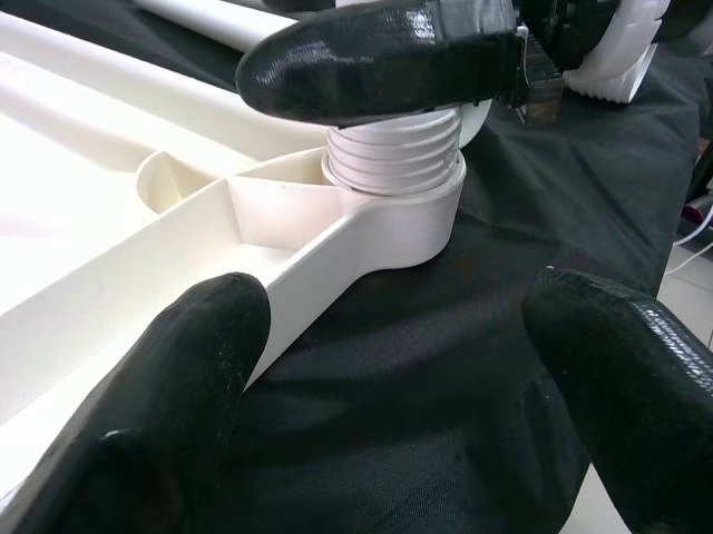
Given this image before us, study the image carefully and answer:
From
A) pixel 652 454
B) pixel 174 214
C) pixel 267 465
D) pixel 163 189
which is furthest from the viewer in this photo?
pixel 163 189

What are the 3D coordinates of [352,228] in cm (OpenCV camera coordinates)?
(-0.4, -1.2, 14.8)

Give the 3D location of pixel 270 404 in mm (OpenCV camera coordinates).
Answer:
(-27, 41, 131)

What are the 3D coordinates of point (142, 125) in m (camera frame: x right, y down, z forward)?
(-0.107, -0.067, 0.215)

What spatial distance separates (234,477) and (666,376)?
0.332ft

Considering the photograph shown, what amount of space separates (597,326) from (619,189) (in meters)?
0.18

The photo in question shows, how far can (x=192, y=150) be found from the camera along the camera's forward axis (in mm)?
199

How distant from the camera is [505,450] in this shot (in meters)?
0.13

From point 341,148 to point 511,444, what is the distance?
0.351ft

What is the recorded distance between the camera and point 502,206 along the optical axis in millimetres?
197

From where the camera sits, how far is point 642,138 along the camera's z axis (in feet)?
0.85

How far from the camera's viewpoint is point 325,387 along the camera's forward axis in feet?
0.44

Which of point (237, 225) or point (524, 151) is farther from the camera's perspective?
point (524, 151)

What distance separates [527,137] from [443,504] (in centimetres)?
19.6

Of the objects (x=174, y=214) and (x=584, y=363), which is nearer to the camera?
(x=584, y=363)

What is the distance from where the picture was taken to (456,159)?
0.16 metres

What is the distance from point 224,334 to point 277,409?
61 mm

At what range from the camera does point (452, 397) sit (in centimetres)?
13.5

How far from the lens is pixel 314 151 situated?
175mm

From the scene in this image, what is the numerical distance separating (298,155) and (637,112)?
9.17 inches

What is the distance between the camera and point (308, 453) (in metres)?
0.12

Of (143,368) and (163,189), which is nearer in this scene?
(143,368)

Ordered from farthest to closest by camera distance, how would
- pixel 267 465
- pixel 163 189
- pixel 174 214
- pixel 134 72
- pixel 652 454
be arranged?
pixel 134 72 > pixel 163 189 > pixel 174 214 > pixel 267 465 > pixel 652 454
